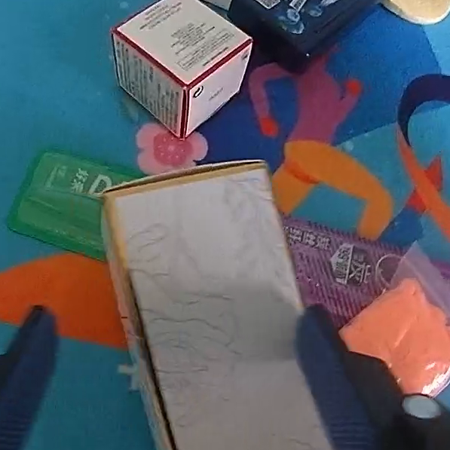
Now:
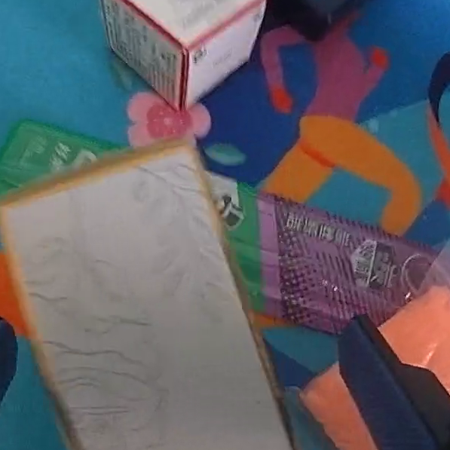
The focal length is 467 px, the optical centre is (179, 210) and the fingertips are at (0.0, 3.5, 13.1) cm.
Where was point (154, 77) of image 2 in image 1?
[159, 111]
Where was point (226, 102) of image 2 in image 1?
[220, 131]
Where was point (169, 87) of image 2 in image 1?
[172, 120]
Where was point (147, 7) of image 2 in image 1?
[153, 51]
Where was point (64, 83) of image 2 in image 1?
[80, 116]
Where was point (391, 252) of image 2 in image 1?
[366, 254]
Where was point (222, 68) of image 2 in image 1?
[216, 101]
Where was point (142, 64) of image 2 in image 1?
[149, 100]
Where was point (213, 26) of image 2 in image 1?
[209, 66]
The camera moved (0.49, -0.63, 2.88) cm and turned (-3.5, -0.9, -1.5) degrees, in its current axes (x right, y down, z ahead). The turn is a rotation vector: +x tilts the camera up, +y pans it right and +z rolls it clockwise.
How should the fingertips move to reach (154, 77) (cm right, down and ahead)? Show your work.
Same point in image 1: (159, 111)
Lens distortion: too large to triangulate
Depth by eye: about 17.2 cm
Right of the camera = (x - centre x) * depth / focal length = (154 - 179) * 17.2 / 467 = -0.9 cm
Down from the camera = (y - centre y) * depth / focal length = (77 - 210) * 17.2 / 467 = -4.9 cm
Offset = (right, down, depth) - fingertips = (-0.9, -4.9, 17.2) - (0.0, 3.5, 13.1) = (-0.9, -8.4, 4.1) cm
Between the fingers? no
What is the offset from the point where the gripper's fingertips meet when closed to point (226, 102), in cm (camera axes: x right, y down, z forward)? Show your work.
Same point in image 1: (220, 131)
Lens distortion: small
With the camera's turn undone = (220, 131) rotated by (3.5, 0.9, 1.5) degrees = (230, 102)
Disparity in x = 230 - 226 = 4 px, too small to triangulate
Depth by eye: about 18.1 cm
Right of the camera = (x - centre x) * depth / focal length = (226 - 179) * 18.1 / 467 = 1.8 cm
Down from the camera = (y - centre y) * depth / focal length = (102 - 210) * 18.1 / 467 = -4.2 cm
Offset = (right, down, depth) - fingertips = (1.8, -4.2, 18.1) - (0.0, 3.5, 13.1) = (1.8, -7.7, 5.0) cm
Between the fingers? no
